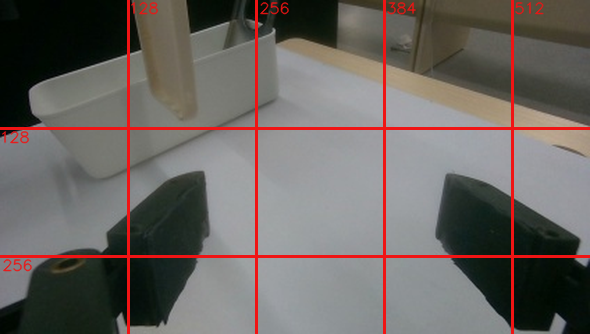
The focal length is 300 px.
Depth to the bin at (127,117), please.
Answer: 32.1 cm
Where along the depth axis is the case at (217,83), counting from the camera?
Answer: 36.5 cm
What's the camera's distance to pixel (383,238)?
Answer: 25.5 cm
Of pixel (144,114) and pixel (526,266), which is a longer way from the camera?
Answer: Pixel (144,114)
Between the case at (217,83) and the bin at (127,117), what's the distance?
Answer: 10.8 cm
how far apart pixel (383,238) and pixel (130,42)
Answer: 95.6 cm
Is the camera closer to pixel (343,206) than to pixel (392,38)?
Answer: Yes
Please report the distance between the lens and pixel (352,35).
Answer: 245.2 cm
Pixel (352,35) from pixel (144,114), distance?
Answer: 243.6 cm
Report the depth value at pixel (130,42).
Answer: 89.4 cm
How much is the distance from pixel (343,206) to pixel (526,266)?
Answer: 22.1 cm
